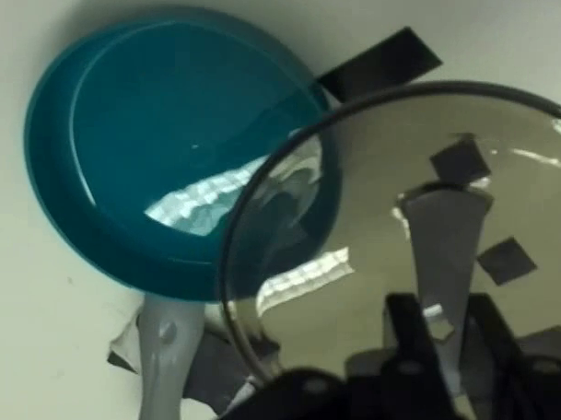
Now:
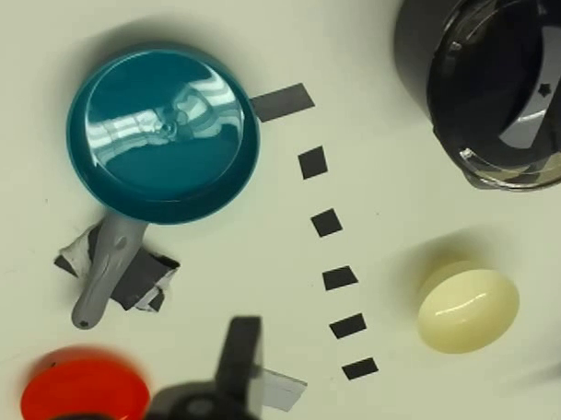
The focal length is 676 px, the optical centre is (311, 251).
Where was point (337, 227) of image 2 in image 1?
[527, 265]
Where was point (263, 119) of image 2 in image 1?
[356, 106]
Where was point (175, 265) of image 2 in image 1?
[273, 348]
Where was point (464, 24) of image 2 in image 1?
out of view
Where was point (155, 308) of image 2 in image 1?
hidden
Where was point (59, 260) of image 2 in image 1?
[111, 356]
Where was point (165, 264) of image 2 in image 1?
[256, 349]
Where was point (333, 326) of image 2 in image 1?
hidden
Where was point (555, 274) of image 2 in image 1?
out of view
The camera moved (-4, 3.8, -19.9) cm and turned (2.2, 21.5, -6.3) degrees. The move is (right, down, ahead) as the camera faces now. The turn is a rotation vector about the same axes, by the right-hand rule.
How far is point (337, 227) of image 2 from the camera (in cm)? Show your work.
Same point in image 1: (527, 265)
Lens distortion: small
Corrected for the turn = (527, 265) rotated by (-2.2, -21.5, 6.3) degrees = (263, 299)
Disparity in x = 263 − 337 = -74 px
Pixels from centre = 263 − 311 = -48 px
Depth = (focal length × move right − pixels from centre × move ahead) / disparity = (676 × (-4) − (-48) × (-19.9)) / (-74) = (-2704 − 955.2) / (-74) = -3659.2 / (-74) = 49.4 cm
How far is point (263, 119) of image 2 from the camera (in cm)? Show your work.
Same point in image 1: (356, 106)
Lens distortion: small
Corrected for the turn = (356, 106) rotated by (-2.2, -21.5, 6.3) degrees = (112, 119)
Disparity in x = 112 − 263 = -151 px
Pixels from centre = 112 − 311 = -199 px
Depth = (focal length × move right − pixels from centre × move ahead) / disparity = (676 × (-4) − (-199) × (-19.9)) / (-151) = (-2704 − 3960.1) / (-151) = -6664.1 / (-151) = 44.1 cm
